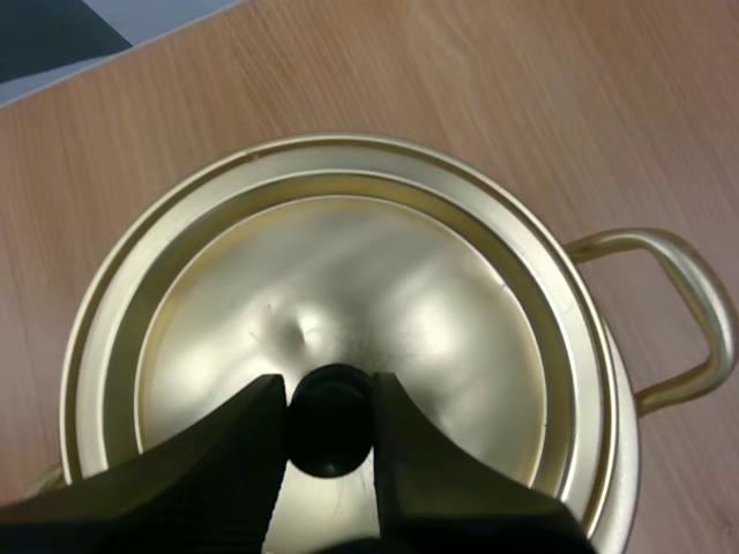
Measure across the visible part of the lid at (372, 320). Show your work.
Physical span ≈ 16.3 cm
Edges: (87, 296), (605, 341)
Apparent span = √((605 - 87)² + (341 - 296)²) = 520 px
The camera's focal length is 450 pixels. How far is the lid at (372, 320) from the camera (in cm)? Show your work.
Depth = focal length · physical span / apparent span = 450 · 16.3 / 520 = 14.1 cm
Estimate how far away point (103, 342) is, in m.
0.145
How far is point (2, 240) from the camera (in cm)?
26.5
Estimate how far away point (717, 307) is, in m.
0.118
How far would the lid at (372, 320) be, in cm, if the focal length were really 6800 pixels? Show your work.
Depth = focal length · physical span / apparent span = 6800 · 16.3 / 520 = 213.2 cm
